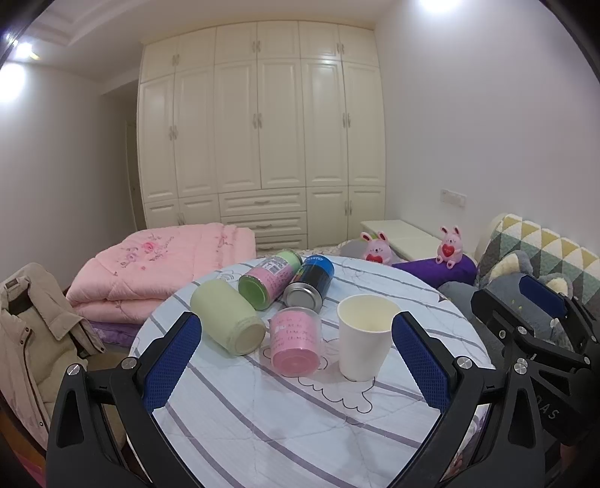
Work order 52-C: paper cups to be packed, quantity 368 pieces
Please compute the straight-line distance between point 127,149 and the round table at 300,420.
~389.9 centimeters
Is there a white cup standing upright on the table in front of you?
Yes, there is.
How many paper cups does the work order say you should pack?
368 pieces
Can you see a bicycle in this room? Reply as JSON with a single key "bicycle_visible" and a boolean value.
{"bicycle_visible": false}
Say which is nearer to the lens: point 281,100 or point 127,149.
Point 281,100
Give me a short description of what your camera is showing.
A table with a white, striped cover holds a group of cups and cans, with a gripper's black and blue jaws at the edges of the view. Behind it are pink folded bedding, a tall cream wardrobe and some pink toy animals. A beige garment is on the left and a patterned cushion is on the right.
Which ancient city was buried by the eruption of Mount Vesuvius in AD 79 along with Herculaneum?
Pompeii
